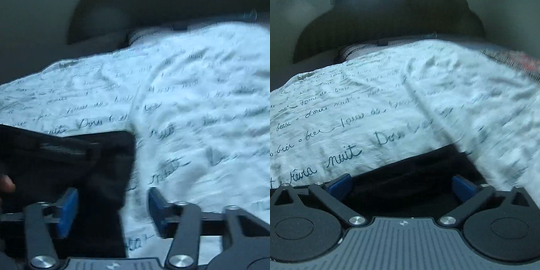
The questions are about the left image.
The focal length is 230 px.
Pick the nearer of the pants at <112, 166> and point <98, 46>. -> The closer one is the pants at <112, 166>.
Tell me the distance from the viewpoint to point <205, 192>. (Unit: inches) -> Around 7.7 in.
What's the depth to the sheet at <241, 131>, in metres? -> 0.248 m from the camera.
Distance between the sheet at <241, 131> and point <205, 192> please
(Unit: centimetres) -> Roughly 9.5 cm in a straight line.
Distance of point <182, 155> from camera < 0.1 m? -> No.
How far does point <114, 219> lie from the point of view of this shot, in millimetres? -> Roughly 176 mm.
